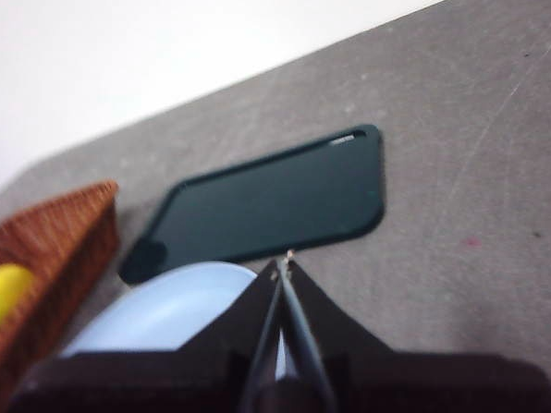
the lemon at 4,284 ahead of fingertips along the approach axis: 22.9 centimetres.
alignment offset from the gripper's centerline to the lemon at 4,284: Left: 26.0 centimetres, then down: 15.2 centimetres.
